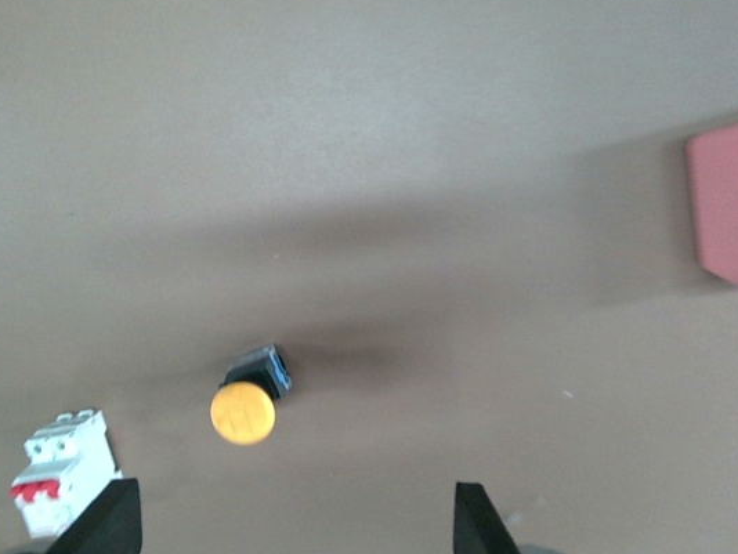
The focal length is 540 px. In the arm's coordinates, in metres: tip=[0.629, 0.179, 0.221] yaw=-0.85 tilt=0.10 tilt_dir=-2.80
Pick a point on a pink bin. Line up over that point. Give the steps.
Pink bin: at (731, 160)
Where the gripper would land: (331, 319)
Error right in the picture ≈ 0.235 m
Error up in the picture ≈ 0.106 m
Picture right, in the arm's axes = (cos(yaw), sin(yaw)) = (cos(-0.85), sin(-0.85)) = (0.660, -0.751)
Picture up, in the arm's axes = (-sin(yaw), cos(yaw)) = (0.751, 0.660)
Move = error right × picture right + error up × picture up = 0.235 × (0.660, -0.751) + 0.106 × (0.751, 0.660) = (0.235, -0.107) m
New position = tip + move = (0.629, 0.179) + (0.235, -0.107) = (0.864, 0.072) m
Distance to move = √(0.235² + (-0.107)²) = 0.258 m
Lined up already (within 0.02 m)? 0.258 ≥ 0.02, so no
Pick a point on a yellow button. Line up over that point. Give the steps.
Yellow button: at (243, 413)
Where the gripper would land: (331, 319)
Error right in the picture ≈ -0.050 m
Error up in the picture ≈ -0.039 m
Picture right, in the arm's axes = (cos(yaw), sin(yaw)) = (cos(-0.85), sin(-0.85)) = (0.660, -0.751)
Picture up, in the arm's axes = (-sin(yaw), cos(yaw)) = (0.751, 0.660)
Move = error right × picture right + error up × picture up = -0.050 × (0.660, -0.751) + (-0.039) × (0.751, 0.660) = (-0.062, 0.012) m
New position = tip + move = (0.629, 0.179) + (-0.062, 0.012) = (0.567, 0.191) m
Distance to move = √((-0.062)² + 0.012²) = 0.063 m
Lined up already (within 0.02 m)? 0.063 ≥ 0.02, so no
